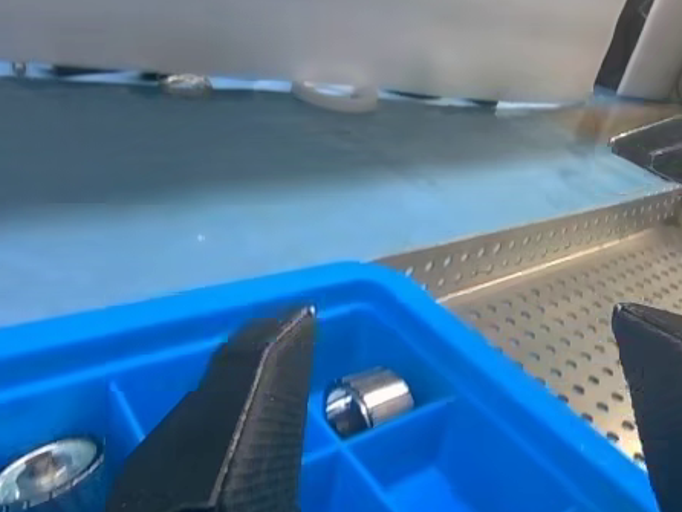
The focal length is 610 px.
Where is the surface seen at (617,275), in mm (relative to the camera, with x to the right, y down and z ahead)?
(198, 14, 416)

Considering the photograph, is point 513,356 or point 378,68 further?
point 378,68

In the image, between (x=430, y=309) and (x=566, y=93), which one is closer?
(x=430, y=309)

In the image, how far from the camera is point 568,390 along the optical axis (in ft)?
0.95

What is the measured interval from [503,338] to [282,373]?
0.26 meters

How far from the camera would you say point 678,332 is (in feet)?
0.27

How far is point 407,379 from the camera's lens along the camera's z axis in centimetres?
23.4

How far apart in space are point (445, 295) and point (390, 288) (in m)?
0.11

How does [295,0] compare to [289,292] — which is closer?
[289,292]

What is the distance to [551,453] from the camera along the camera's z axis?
0.19 metres

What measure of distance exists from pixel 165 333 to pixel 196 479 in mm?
149

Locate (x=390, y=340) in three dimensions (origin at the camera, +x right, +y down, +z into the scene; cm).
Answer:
(2.0, 3.4, 24.1)

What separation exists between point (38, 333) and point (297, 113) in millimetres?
430

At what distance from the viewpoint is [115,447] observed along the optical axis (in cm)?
19.5

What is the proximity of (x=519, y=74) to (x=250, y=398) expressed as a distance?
77.9 centimetres

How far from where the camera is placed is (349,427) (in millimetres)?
218

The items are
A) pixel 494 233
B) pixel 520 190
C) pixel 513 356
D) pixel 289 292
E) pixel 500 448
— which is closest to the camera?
pixel 500 448

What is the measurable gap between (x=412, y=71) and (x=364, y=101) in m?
0.09

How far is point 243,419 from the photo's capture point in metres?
0.07

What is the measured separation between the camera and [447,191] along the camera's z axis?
1.606ft

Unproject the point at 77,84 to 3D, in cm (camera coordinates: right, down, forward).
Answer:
(-22.3, -14.6, 53.3)

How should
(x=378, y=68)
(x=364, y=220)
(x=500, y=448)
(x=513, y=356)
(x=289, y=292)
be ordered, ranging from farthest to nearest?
1. (x=378, y=68)
2. (x=364, y=220)
3. (x=513, y=356)
4. (x=289, y=292)
5. (x=500, y=448)

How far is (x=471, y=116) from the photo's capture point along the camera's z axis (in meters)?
0.71
